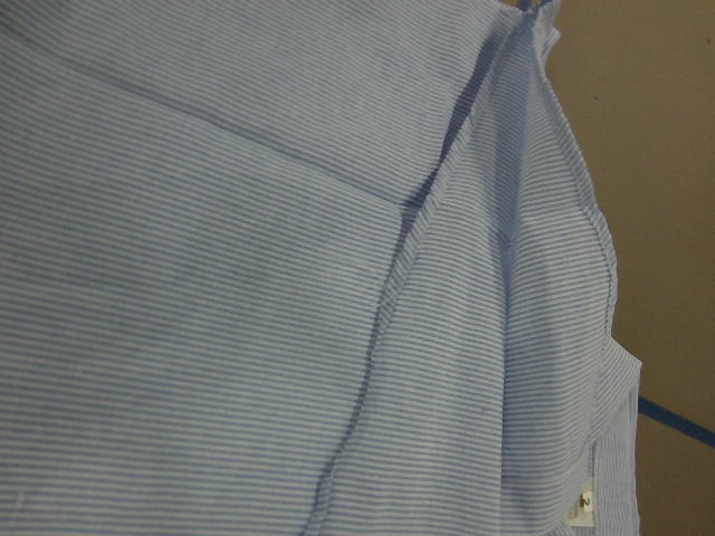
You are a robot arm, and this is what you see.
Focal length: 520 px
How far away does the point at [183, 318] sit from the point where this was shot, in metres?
0.195 m
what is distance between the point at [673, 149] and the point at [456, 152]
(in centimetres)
21.3 cm
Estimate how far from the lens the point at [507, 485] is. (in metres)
0.243 m
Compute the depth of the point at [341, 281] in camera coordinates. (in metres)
0.227 m
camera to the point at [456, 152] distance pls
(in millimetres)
265 mm
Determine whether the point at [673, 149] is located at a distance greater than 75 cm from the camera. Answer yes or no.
No
